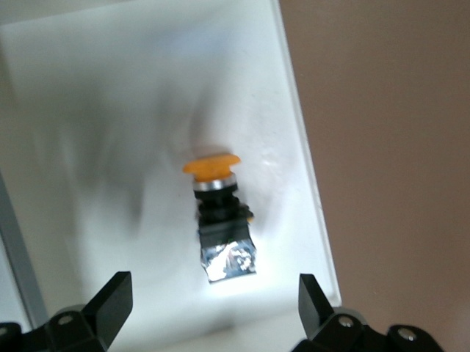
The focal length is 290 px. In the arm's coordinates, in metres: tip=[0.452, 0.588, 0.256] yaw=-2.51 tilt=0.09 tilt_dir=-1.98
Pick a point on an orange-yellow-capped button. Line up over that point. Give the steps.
Orange-yellow-capped button: at (208, 169)
Spot straight below the gripper: (217, 260)
Gap right in the picture ≈ -0.005 m
Gap up in the picture ≈ 0.063 m
Picture right, in the arm's axes = (cos(yaw), sin(yaw)) = (cos(-2.51), sin(-2.51)) = (-0.807, -0.590)
Picture up, in the arm's axes = (-sin(yaw), cos(yaw)) = (0.590, -0.807)
Move = gap right · picture right + gap up · picture up = -0.005 · (-0.807, -0.590) + 0.063 · (0.590, -0.807) = (0.041, -0.048) m
Target = tip + move = (0.452, 0.588) + (0.041, -0.048) = (0.493, 0.540) m
Distance to move = √(0.041² + (-0.048)²) = 0.063 m
Lined up before moving (within 0.02 m)? 0.063 ≥ 0.02, so no
